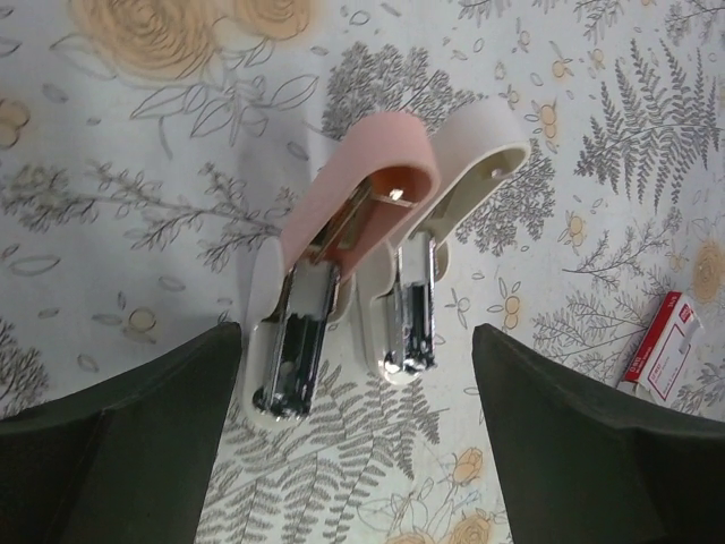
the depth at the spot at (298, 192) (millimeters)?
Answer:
About 158 millimeters.
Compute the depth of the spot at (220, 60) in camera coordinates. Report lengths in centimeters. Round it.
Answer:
Roughly 14 centimeters from the viewpoint.
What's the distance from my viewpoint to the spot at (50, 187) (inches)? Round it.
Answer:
Maybe 5 inches.
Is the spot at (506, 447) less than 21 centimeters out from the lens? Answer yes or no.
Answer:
yes
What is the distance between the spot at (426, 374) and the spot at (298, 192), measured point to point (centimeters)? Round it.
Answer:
Somewhere around 10 centimeters.
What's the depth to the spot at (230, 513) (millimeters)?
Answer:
Its depth is about 156 millimeters.
